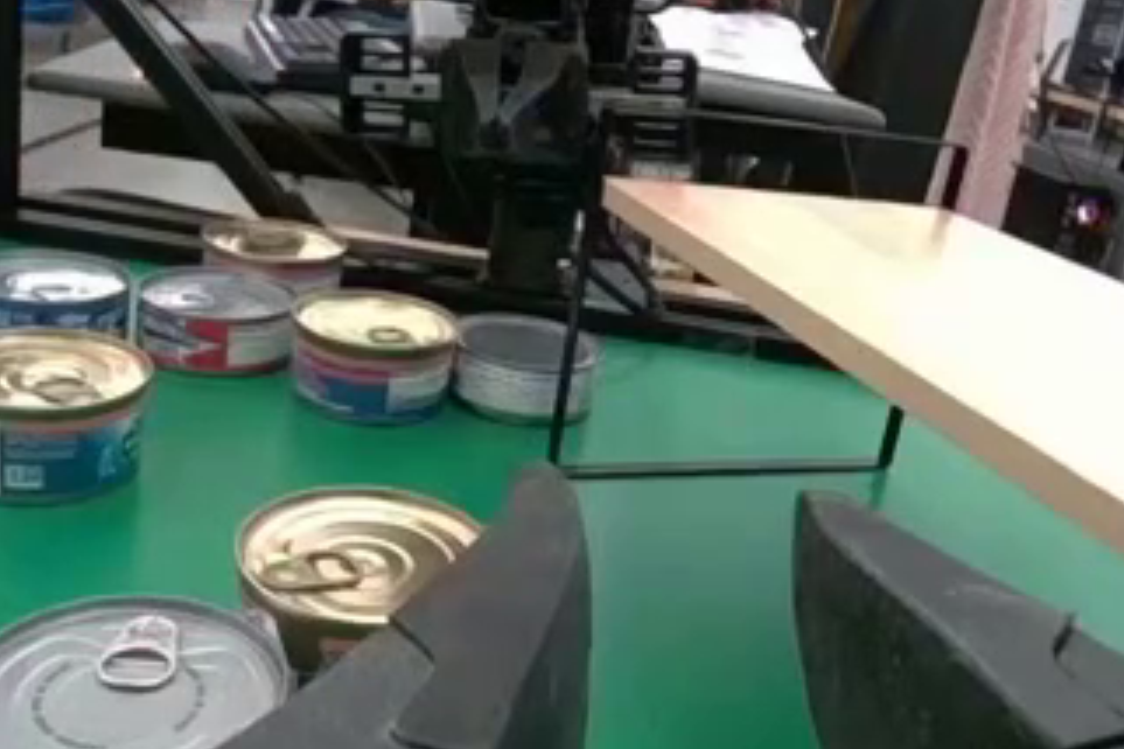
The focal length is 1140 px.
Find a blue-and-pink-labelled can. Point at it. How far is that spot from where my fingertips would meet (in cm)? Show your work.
Where the fingertips would meet: pixel (700, 531), depth ≈ 10.9 cm
Blue-and-pink-labelled can: pixel (372, 362), depth ≈ 56.6 cm
Forward = object depth − fingertip depth = 56.6 − 10.9 = 45.7 cm
Right of the fingertips ≈ -11.8 cm
Down from the fingertips ≈ -0.6 cm
Straight-line distance = √(forward² + right² + down²) = √(45.7² + (-11.8)² + (-0.6)²) = 47.2 cm
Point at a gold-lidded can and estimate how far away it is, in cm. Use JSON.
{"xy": [348, 544], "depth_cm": 37.4}
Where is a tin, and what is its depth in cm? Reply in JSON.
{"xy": [124, 680], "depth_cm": 30.9}
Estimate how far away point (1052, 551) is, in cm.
56.9
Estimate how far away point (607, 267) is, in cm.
79.1
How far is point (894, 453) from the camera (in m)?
0.657
